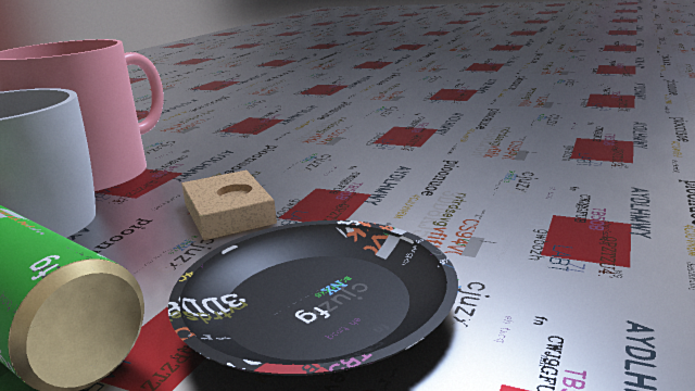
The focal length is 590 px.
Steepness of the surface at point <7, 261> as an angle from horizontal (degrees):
22°
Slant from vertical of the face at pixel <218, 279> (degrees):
61°
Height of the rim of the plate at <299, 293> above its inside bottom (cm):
1.1 centimeters
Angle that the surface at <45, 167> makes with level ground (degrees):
88°
